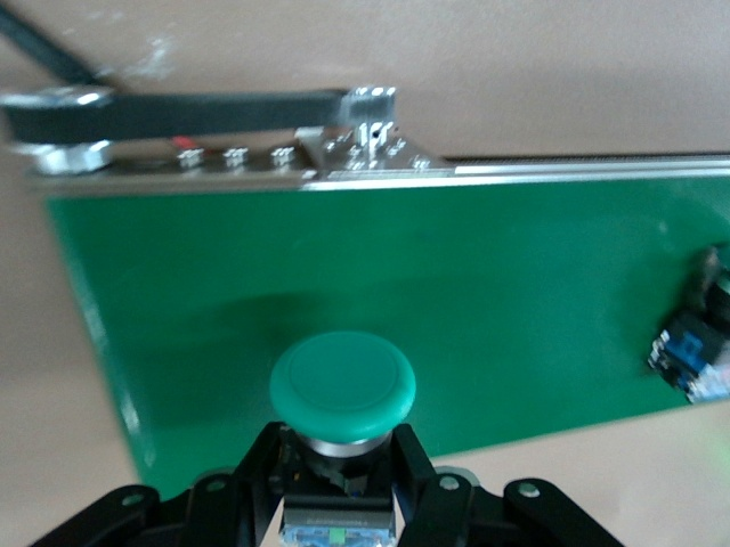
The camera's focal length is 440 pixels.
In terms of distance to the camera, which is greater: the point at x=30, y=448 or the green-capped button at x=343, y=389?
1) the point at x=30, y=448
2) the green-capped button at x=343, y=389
1
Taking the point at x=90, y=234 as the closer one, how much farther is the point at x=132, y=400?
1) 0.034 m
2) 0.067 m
1
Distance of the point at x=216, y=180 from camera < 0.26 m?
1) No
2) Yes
2
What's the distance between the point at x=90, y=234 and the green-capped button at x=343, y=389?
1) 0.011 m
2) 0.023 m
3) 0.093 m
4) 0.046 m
3
